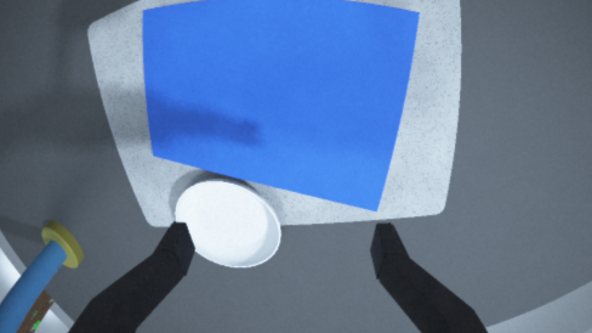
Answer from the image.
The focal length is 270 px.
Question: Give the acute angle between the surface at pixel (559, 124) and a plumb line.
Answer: roughly 90°

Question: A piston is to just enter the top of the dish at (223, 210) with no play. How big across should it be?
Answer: roughly 105 millimetres

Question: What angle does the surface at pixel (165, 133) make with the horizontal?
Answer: roughly 14°

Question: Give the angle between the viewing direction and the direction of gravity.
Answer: roughly 27°

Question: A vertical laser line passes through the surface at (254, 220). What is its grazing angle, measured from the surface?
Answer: roughly 90°

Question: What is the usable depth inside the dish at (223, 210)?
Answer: roughly 18 millimetres

